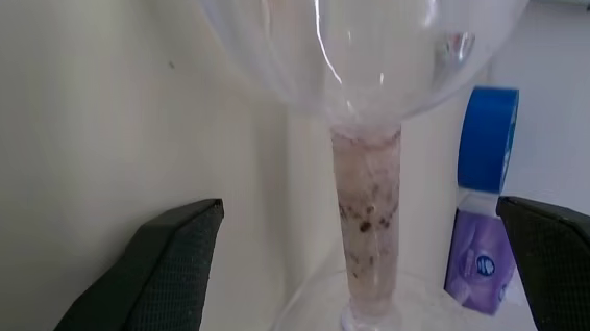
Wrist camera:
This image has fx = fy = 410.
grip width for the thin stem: 14 mm
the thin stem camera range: 97 mm
